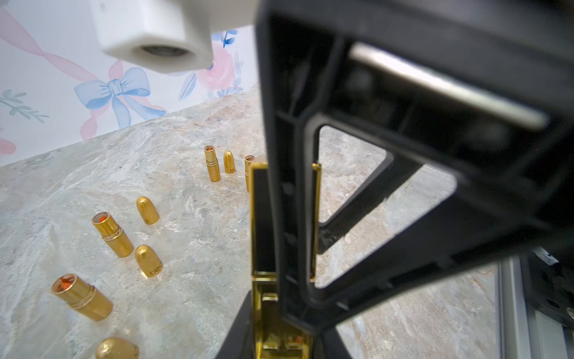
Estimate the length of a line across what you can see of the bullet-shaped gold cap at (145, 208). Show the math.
Physical span ≈ 4.0 cm
Edge pixels: (140, 196), (153, 223)
Span in the image = √((153 − 140)² + (223 − 196)²) = 30 px
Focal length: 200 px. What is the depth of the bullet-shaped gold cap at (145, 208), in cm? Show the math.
Depth = focal length × physical span / span in the image = 200 × 4.0 / 30 = 26.7 cm
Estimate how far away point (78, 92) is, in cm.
41.7
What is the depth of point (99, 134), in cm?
46.1
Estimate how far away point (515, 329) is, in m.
0.212
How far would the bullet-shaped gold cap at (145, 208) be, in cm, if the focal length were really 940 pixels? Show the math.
Depth = focal length × physical span / span in the image = 940 × 4.0 / 30 = 125.3 cm
